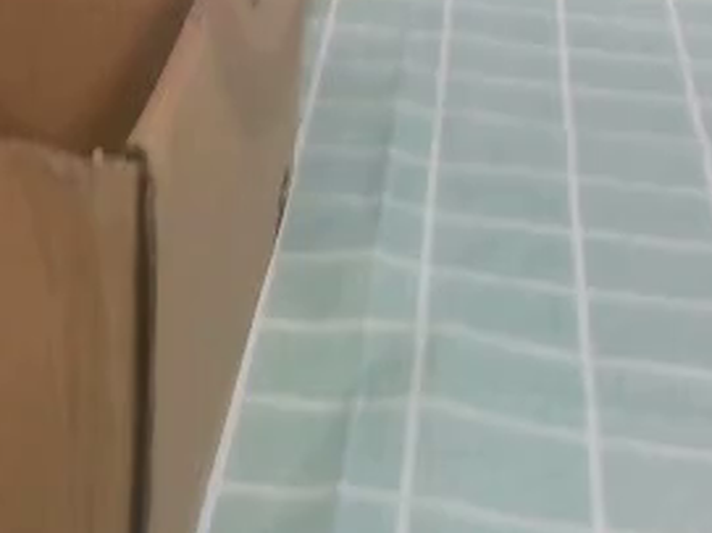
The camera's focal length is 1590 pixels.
depth of the spot at pixel x=658, y=340
(Unit: m) Leave out the unit.

0.466

Work out how far the spot at pixel x=135, y=3 is from the camera's viewpoint. (Unit: m) Leave out the unit.

0.454

Work out how far the spot at pixel x=639, y=382 is from the camera's viewpoint. (Unit: m) Leave out the unit.

0.445

Work out whether the spot at pixel x=114, y=319 or the spot at pixel x=311, y=255 is the more distant one.

spot at pixel x=311, y=255

depth of the spot at pixel x=616, y=279
(Unit: m) Leave out the unit.

0.496

What's the distance to the spot at pixel x=705, y=300 from the camera position in m? Leave out the unit.

0.488

The spot at pixel x=311, y=255 and the spot at pixel x=658, y=340: distance in m? Leave out the unit.

0.107

